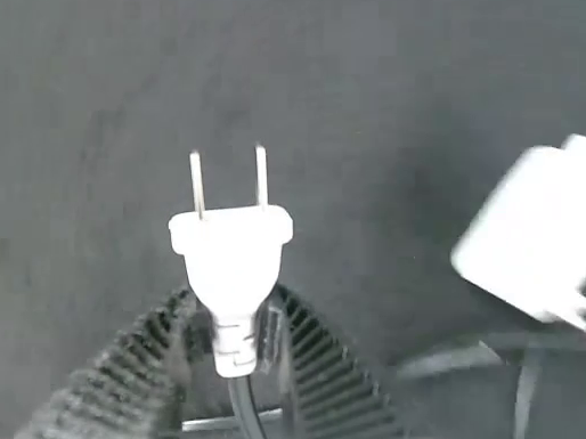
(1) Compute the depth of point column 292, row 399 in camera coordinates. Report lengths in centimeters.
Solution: 9 centimeters or so.
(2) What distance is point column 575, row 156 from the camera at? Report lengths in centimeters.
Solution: Roughly 16 centimeters.
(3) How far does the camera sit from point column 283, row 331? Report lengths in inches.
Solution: 4 inches or so.
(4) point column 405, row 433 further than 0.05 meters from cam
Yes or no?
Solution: yes
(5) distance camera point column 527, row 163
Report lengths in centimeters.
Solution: The camera is 17 centimeters from point column 527, row 163.
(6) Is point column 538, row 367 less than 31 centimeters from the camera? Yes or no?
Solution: yes
